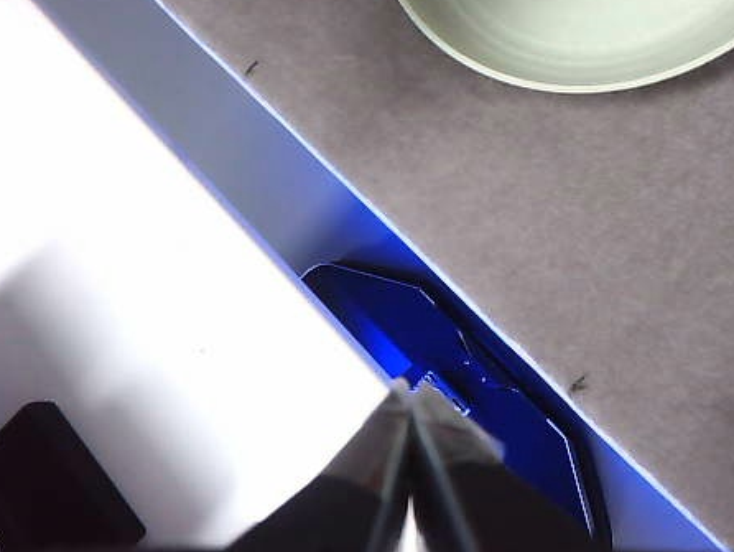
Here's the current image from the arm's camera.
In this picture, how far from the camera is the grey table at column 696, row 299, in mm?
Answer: 296 millimeters
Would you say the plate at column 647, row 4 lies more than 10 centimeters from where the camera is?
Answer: yes
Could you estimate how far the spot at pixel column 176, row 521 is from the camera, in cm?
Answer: 35.4 centimeters
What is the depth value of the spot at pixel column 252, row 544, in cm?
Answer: 7.9 centimeters
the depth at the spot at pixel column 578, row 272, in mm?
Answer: 312 millimeters
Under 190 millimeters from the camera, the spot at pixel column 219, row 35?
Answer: no
